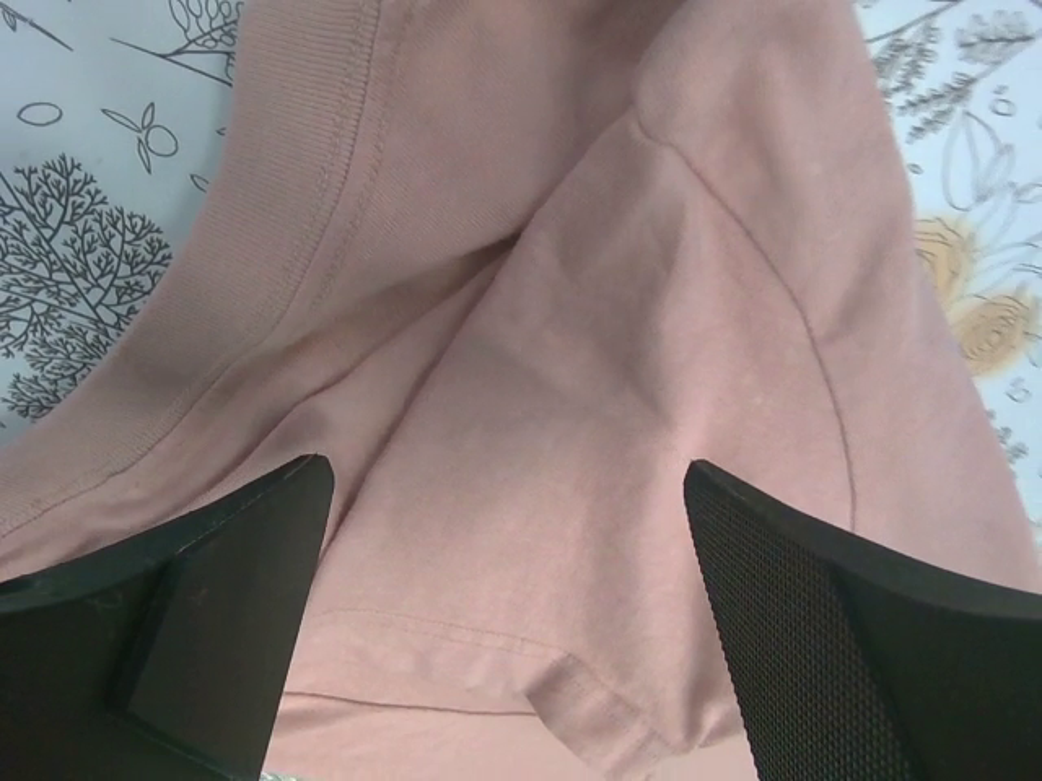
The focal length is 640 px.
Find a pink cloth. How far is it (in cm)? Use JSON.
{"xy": [526, 256], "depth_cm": 14.4}
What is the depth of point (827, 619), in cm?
8.3
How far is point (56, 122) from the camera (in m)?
0.117
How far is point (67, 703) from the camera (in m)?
0.064
